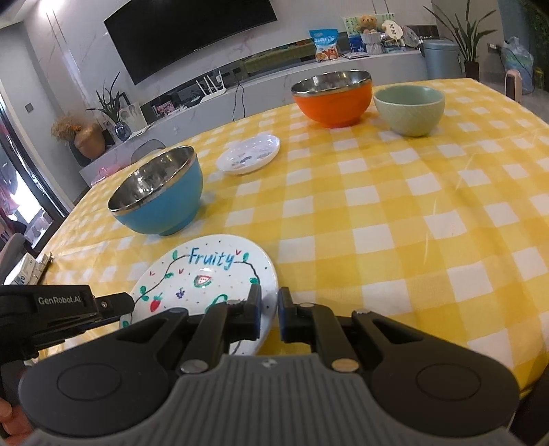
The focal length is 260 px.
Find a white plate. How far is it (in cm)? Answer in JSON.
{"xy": [248, 155], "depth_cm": 37.0}
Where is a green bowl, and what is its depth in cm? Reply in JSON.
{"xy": [412, 110], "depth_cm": 23.3}
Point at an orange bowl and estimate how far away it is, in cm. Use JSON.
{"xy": [334, 100], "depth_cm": 30.0}
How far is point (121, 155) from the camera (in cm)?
187.3
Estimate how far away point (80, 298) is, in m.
0.116
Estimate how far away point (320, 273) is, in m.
0.186
